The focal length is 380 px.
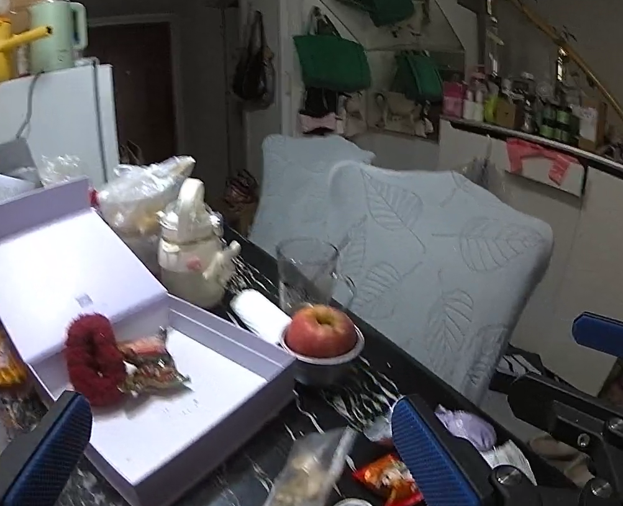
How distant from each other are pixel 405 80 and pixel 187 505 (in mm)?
2589

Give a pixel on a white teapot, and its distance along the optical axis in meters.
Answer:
(194, 254), 0.511 meters

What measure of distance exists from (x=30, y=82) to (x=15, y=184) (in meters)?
0.527

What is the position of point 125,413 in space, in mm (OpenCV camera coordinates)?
(-198, 175, 351)

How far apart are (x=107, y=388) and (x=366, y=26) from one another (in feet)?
8.206

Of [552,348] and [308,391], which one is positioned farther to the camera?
[552,348]

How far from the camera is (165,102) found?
3.525m

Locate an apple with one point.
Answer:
(321, 331)

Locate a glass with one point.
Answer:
(305, 273)

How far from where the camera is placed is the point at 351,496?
0.295 meters

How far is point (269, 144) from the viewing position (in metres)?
1.148

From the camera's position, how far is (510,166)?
1.387 metres

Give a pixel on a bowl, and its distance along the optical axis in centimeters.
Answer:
(321,366), 39.6 centimeters

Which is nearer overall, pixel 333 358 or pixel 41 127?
pixel 333 358

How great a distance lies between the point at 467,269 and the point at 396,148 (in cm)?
201.8

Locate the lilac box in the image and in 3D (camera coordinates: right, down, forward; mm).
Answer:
(222, 428), at (-75, 156, 306)

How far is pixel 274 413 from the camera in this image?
1.258ft

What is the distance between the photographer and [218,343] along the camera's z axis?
0.463m

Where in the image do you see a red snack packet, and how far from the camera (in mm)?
[389, 481], 281 mm

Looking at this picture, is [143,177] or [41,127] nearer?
[143,177]

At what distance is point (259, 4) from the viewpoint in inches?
81.02

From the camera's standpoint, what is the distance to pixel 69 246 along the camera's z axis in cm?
47.2

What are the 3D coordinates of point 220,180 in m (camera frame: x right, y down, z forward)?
(-0.818, -0.673, 3.410)
